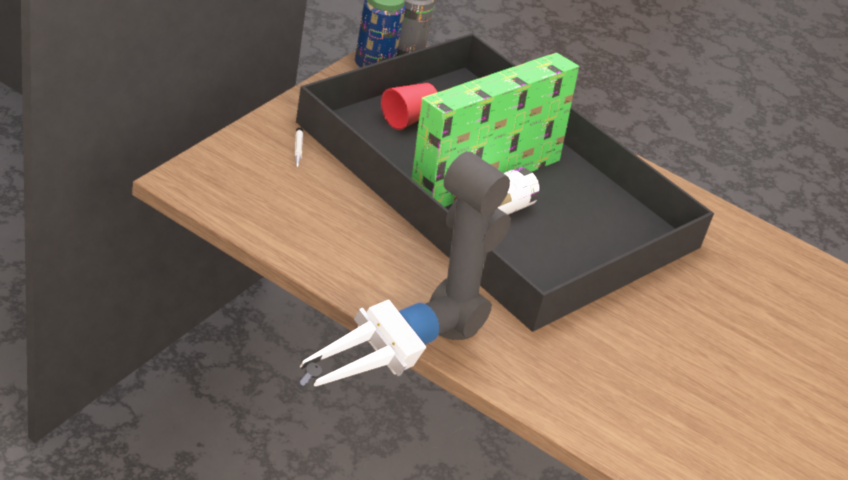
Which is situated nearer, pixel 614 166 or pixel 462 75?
pixel 614 166

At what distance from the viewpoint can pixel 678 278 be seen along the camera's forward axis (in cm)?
220.0

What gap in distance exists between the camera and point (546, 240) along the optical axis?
221.2 centimetres

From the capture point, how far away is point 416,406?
2.968 m

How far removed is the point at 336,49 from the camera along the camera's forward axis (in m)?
4.025

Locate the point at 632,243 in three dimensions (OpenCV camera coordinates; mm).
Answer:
(344, 6, 2246)

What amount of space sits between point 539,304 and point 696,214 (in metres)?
0.396

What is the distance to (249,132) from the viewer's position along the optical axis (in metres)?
2.304

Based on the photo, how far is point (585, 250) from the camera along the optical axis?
2210mm

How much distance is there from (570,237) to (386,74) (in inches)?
18.43

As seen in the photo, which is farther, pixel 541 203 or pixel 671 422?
pixel 541 203

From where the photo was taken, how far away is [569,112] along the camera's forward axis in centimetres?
240.1

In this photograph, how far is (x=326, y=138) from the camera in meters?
2.293

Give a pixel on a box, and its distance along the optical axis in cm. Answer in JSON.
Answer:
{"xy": [496, 121], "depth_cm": 220.1}

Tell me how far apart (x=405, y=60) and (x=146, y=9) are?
462 mm

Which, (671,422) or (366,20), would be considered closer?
(671,422)

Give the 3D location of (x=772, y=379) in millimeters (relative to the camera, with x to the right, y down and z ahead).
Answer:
(525, 210, 2052)

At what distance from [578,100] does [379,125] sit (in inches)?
69.17
